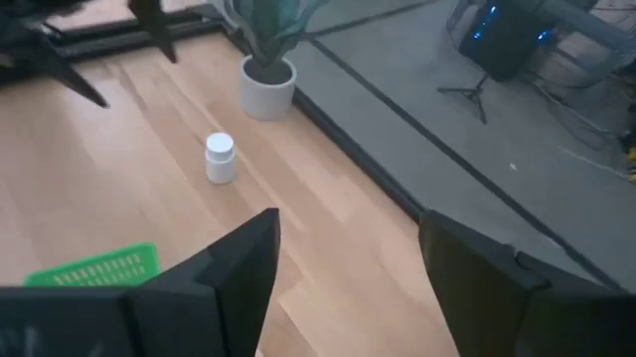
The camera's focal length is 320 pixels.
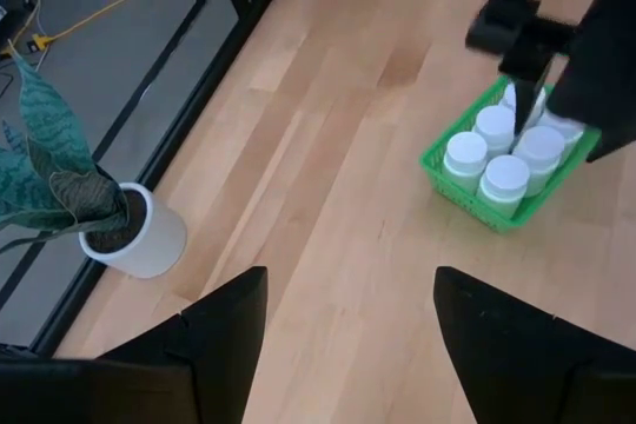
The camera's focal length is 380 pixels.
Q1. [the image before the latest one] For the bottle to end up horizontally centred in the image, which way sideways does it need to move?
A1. right

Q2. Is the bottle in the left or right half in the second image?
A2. right

